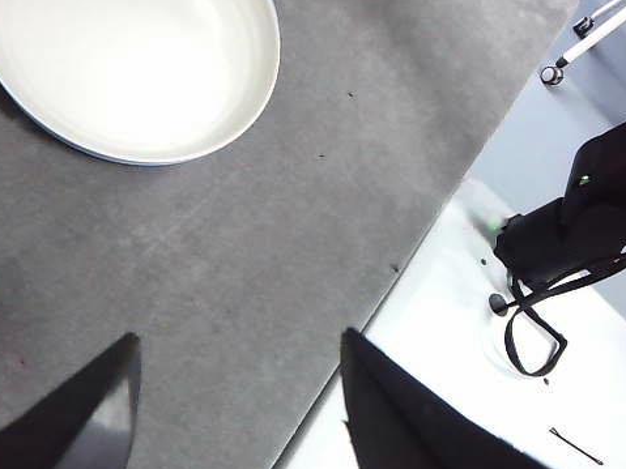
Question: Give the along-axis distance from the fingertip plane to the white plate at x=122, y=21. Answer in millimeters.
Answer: ~353 millimeters.

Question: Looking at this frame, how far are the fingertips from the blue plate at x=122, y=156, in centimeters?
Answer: ~27.0 centimeters.

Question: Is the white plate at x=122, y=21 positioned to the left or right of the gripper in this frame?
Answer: Left.

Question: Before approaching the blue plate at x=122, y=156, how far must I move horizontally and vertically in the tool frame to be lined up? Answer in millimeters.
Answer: 77 millimeters left, 31 millimeters down.

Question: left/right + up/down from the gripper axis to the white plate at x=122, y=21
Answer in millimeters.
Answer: 90 millimeters left, 45 millimeters up.

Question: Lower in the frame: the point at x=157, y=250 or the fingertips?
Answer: The fingertips.

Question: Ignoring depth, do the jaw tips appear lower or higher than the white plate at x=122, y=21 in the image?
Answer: Lower.

